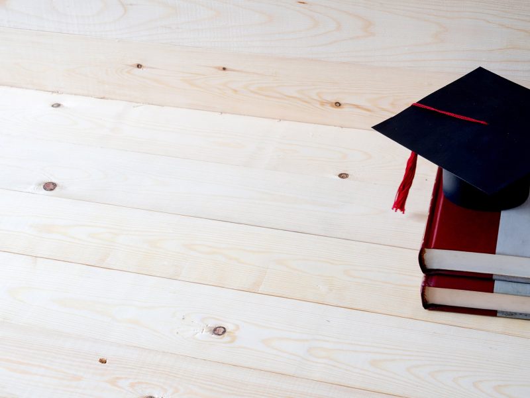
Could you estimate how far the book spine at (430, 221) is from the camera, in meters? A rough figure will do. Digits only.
1.29
